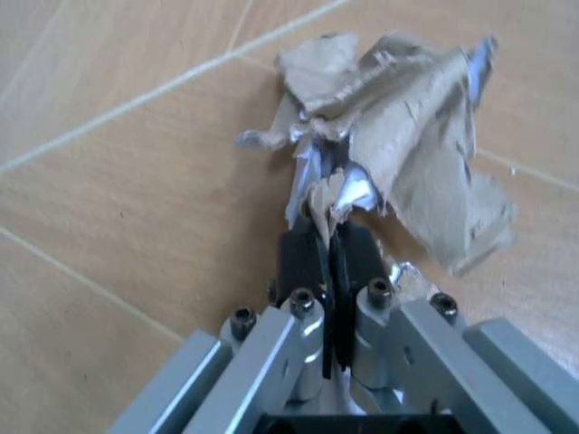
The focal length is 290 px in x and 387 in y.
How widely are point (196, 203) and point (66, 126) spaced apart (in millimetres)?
113

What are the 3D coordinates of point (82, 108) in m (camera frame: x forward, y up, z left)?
(0.215, 0.062, 0.152)

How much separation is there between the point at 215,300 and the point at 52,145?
0.152 metres

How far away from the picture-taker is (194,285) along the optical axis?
0.178 metres

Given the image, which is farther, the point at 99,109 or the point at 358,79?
the point at 99,109

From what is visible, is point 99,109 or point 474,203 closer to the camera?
point 474,203

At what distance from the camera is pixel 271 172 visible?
7.64 inches

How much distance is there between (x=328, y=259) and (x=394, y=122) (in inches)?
2.17

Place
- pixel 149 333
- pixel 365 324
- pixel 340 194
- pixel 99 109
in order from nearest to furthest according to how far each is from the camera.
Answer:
1. pixel 365 324
2. pixel 340 194
3. pixel 149 333
4. pixel 99 109

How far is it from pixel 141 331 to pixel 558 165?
27.1cm

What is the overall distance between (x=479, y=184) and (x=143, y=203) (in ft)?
0.642

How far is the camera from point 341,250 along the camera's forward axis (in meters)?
0.113

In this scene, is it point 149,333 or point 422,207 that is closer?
point 422,207

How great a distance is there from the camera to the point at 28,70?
0.227 metres

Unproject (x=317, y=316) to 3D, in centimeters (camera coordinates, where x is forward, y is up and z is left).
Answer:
(9.0, -2.2, -1.0)

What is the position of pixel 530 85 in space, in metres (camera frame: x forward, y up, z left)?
(0.201, 0.070, -0.170)

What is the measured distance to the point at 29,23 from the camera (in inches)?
9.41

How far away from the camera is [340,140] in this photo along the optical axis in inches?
5.41

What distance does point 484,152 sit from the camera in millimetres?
190

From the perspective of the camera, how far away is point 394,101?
131 millimetres

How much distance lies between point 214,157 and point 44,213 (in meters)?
0.118

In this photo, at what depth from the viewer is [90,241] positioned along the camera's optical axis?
7.42 inches

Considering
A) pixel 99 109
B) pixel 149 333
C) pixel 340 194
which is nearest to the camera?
pixel 340 194
